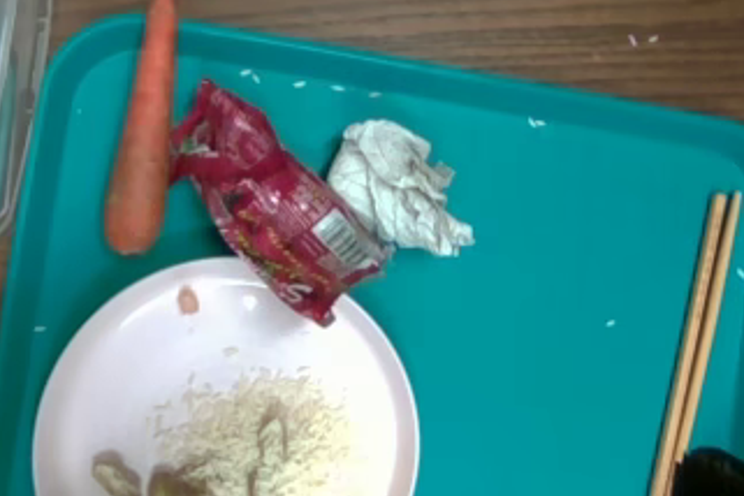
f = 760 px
What depth does the camera see the plate at, in inches? Number only. Answer: 14.8
what length is the red wrapper
Give it in inches. Number only. Answer: 4.5
Tell me how far it is between the white tissue at [388, 184] and the red wrapper at [290, 228]. Give it in inches. Number only. Answer: 2.1
Depth reading at the red wrapper, in inches? Number only. Answer: 14.6
